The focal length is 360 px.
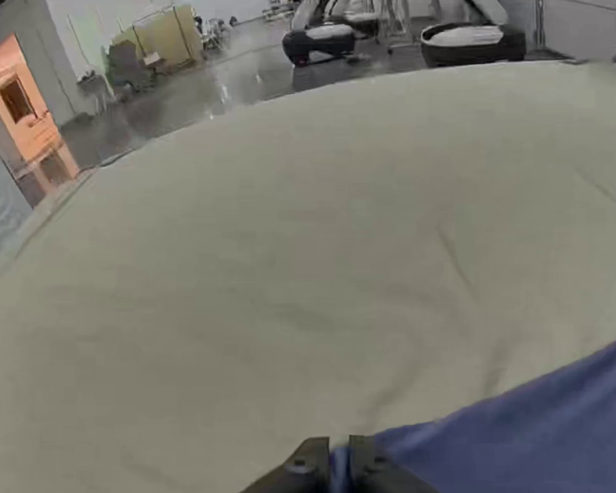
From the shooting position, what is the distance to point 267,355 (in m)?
0.252

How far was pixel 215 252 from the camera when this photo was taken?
1.229 feet

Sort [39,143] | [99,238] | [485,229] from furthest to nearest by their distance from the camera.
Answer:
1. [39,143]
2. [99,238]
3. [485,229]

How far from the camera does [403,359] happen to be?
221mm

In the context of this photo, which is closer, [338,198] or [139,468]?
[139,468]

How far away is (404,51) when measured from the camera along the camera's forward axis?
120.95 inches

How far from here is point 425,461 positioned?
145 mm

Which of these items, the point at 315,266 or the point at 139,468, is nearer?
the point at 139,468

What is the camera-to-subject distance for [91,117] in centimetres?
558.7

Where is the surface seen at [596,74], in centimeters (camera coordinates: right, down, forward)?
(72.1, -47.4, 64.9)

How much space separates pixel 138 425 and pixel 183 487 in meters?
0.069

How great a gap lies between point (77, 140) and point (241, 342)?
5847mm

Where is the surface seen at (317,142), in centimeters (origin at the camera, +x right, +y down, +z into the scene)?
(1.4, -16.2, 54.1)

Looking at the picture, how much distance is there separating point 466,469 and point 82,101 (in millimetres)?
7195

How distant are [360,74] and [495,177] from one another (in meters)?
2.682

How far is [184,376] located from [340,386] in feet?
0.411

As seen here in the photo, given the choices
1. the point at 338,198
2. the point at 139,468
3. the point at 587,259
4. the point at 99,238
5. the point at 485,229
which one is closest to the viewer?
the point at 139,468

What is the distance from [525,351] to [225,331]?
22.8 cm

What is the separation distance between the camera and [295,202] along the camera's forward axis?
41.3cm

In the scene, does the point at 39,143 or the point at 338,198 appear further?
the point at 39,143

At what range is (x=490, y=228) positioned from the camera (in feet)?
0.977

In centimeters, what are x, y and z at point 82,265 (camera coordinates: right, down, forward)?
(-32.5, 1.9, 45.1)

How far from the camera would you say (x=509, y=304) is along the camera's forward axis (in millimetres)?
229
